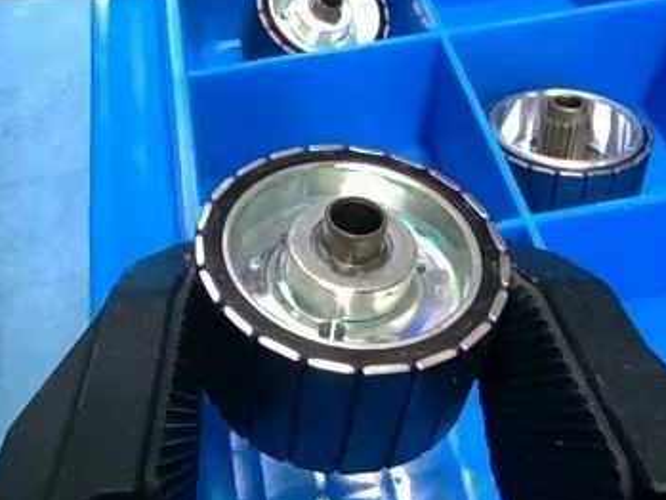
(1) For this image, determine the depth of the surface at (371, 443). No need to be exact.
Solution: about 87 millimetres
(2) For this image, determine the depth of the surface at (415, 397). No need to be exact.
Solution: about 83 millimetres
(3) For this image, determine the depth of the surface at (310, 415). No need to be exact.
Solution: about 84 millimetres
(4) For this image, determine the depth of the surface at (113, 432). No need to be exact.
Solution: about 64 millimetres
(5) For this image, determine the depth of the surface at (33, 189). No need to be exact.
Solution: about 201 millimetres
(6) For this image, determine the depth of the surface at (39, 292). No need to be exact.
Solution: about 182 millimetres
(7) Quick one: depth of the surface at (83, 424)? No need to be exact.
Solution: about 65 millimetres
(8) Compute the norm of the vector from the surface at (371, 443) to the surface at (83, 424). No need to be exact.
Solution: about 35 millimetres
